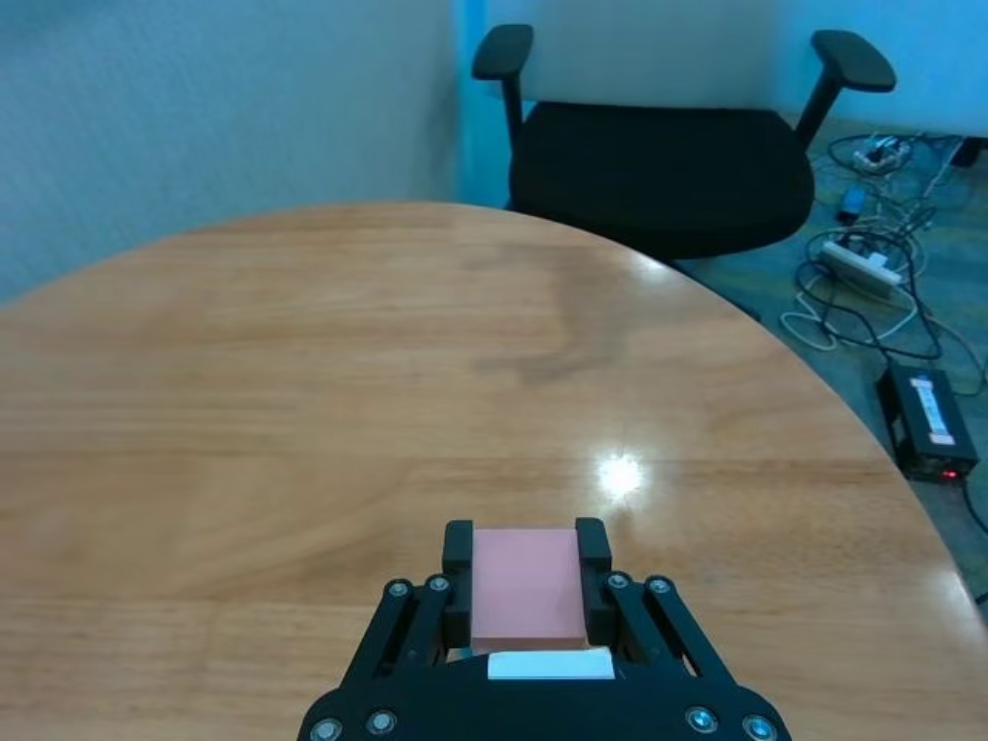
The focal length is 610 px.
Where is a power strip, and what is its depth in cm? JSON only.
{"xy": [869, 274], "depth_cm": 143.0}
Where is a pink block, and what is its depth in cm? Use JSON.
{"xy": [527, 570], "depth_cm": 16.1}
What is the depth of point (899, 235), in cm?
155.6
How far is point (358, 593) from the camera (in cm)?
26.1
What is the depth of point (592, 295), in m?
0.380
